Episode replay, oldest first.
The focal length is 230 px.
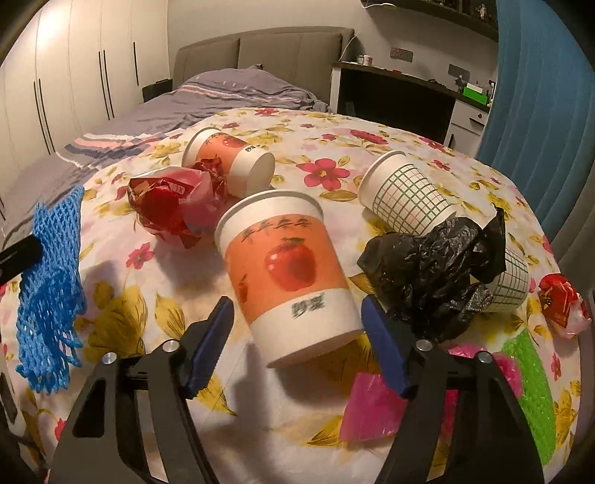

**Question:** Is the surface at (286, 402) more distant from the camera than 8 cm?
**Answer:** yes

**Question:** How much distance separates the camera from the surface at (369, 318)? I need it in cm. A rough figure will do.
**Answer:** 10

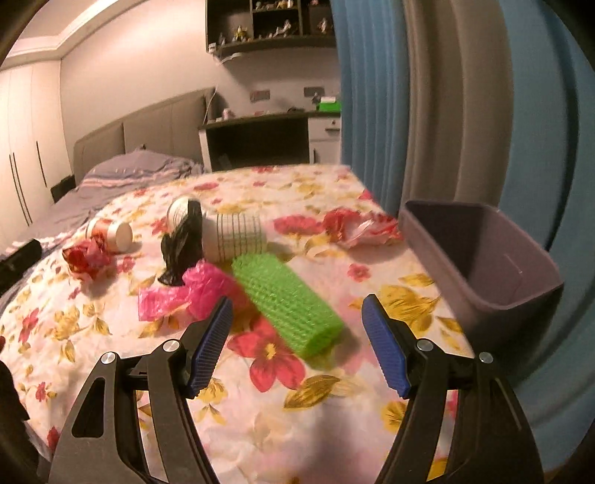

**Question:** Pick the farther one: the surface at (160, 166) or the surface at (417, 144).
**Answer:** surface at (160, 166)

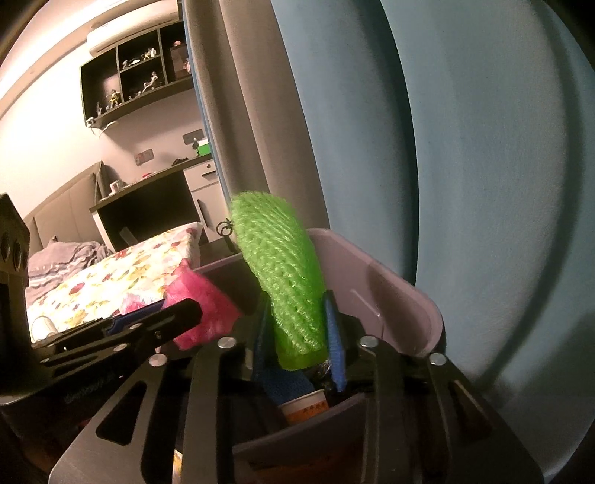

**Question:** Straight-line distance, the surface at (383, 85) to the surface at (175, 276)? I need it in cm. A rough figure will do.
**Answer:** 41

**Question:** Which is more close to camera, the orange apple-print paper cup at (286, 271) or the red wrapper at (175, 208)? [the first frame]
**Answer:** orange apple-print paper cup

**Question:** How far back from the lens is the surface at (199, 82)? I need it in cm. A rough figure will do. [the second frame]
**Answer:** 153

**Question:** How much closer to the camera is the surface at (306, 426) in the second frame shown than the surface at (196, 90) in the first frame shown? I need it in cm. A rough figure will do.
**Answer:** 120

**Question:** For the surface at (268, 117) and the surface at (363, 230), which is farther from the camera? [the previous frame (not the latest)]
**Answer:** surface at (268, 117)

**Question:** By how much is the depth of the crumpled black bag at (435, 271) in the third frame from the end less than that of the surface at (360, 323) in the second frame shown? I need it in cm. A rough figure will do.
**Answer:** 9

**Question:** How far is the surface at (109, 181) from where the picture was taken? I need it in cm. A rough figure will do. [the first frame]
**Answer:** 28

